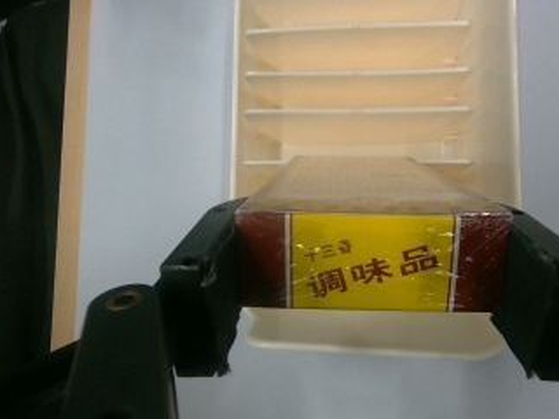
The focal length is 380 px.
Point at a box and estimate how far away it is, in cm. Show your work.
Location: (367, 236)
Edges: (238, 231), (505, 235)
Span in the image = √((505 − 238)² + (235 − 231)²) = 267 px
Physical span ≈ 5.2 cm
Depth = focal length × physical span ÷ span in the image = 380 × 5.2 ÷ 267 = 7.4 cm
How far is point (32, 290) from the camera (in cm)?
31.3
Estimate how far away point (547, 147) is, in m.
0.252
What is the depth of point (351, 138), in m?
0.247
